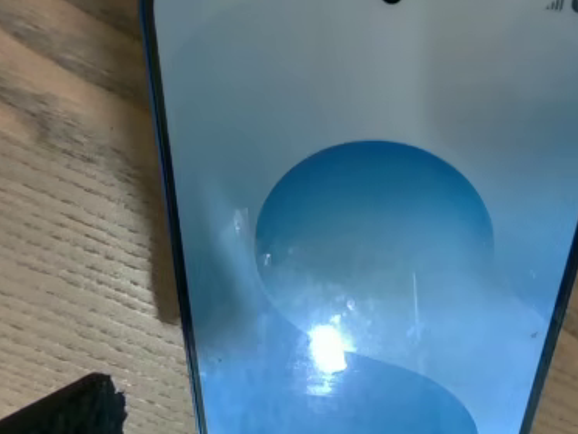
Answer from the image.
The point at (149, 389) and the point at (481, 392): which one is nearer to the camera? The point at (481, 392)
What distance separates the point at (481, 392) from the point at (149, 389)? No need to be exact. 78 millimetres
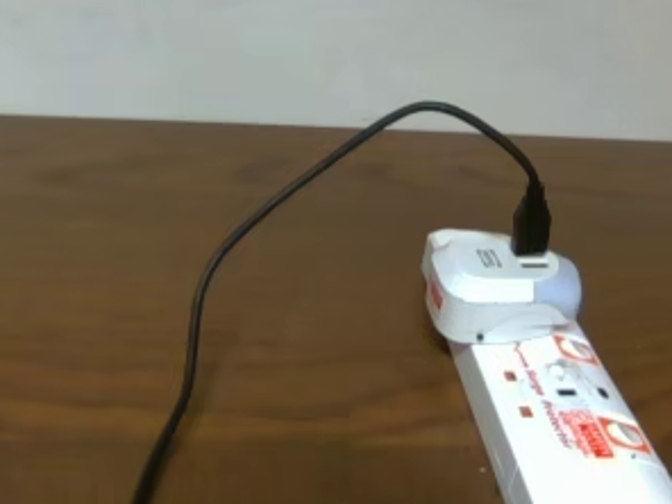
The point at (339, 141) and the point at (101, 178): which one is nearer to the camera? The point at (101, 178)
What distance separates the point at (203, 489) from the point at (539, 353)? No need to be exact. 160 millimetres
